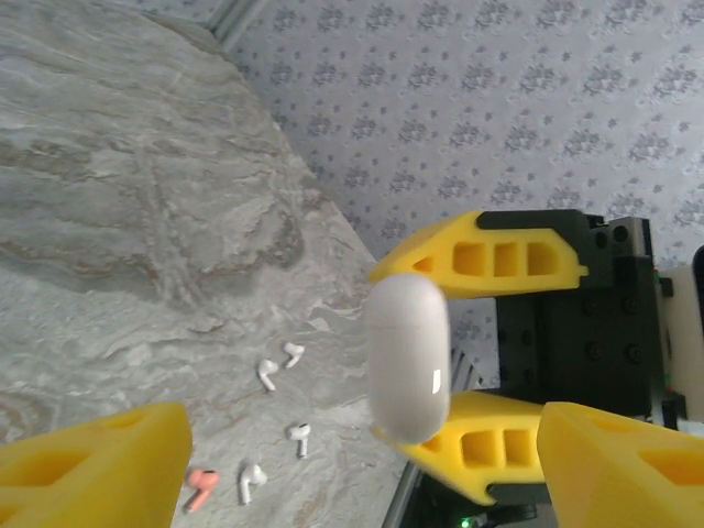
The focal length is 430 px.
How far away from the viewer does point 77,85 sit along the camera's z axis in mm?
454

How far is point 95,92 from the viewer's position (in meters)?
0.467

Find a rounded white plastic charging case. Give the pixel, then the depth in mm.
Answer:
(407,358), 108 mm

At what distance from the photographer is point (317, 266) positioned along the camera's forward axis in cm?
61.6

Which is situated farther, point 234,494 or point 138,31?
point 138,31

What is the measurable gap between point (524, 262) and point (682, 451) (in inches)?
2.97

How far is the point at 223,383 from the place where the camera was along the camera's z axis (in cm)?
40.2

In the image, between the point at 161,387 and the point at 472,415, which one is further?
the point at 161,387

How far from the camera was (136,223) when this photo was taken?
422 millimetres

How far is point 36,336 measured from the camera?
30.7 centimetres

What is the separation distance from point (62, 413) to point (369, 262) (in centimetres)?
51.0

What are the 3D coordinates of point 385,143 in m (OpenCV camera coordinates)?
(0.064, -0.214, 0.766)

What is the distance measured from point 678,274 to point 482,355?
708 mm

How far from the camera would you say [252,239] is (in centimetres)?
54.1

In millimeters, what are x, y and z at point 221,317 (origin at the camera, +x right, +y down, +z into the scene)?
(-131, 54, 441)

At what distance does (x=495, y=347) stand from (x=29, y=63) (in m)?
0.783

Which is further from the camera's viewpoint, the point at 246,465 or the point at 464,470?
the point at 246,465

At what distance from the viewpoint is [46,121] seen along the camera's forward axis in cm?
40.4
